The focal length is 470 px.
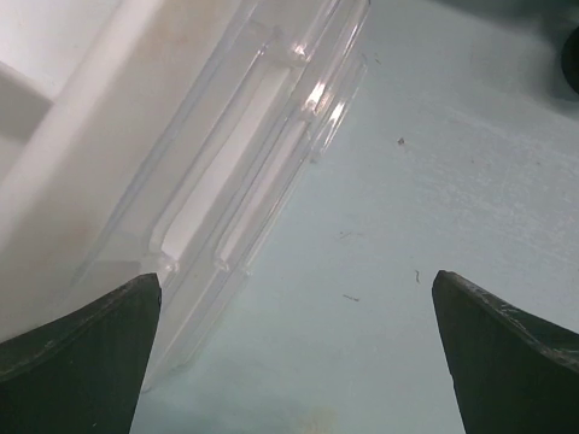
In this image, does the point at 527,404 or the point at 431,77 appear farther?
the point at 431,77

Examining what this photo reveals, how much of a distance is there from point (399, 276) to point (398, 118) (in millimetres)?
101

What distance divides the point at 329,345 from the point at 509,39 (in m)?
0.228

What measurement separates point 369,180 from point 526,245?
10.5 cm

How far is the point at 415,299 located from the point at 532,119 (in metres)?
0.137

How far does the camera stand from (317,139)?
0.998 feet

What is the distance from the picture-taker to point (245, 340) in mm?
296

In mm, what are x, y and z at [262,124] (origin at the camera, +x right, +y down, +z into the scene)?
(-10, -35, 179)

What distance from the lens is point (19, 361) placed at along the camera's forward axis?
0.079 meters

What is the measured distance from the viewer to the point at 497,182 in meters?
0.292

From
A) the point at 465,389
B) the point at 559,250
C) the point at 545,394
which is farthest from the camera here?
the point at 559,250

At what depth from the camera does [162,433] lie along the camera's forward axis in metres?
0.294

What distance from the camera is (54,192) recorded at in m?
0.099

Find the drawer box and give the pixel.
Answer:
[58,104]

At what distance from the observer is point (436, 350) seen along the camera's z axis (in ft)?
0.933

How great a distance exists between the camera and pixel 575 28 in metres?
0.296

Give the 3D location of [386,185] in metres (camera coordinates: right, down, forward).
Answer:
(0.062, -0.020, 0.299)

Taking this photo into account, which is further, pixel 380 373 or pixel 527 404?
pixel 380 373
